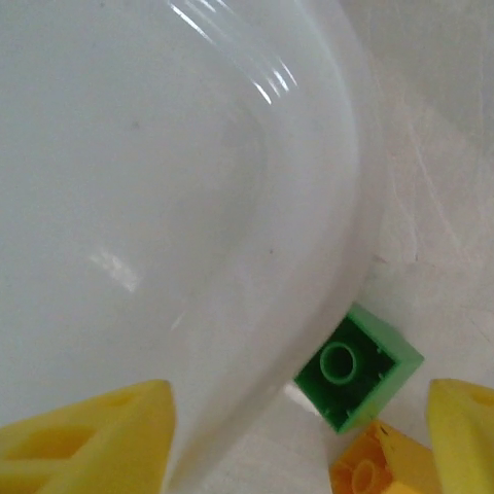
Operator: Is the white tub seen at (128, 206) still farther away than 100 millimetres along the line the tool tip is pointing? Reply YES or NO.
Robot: NO
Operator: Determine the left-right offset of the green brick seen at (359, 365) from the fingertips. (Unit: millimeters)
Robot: right: 19
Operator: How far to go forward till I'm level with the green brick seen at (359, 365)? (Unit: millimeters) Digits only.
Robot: 32
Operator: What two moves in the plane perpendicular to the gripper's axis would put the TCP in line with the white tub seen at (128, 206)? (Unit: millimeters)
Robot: left: 57, up: 26
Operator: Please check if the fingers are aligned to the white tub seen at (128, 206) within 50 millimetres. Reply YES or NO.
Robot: NO
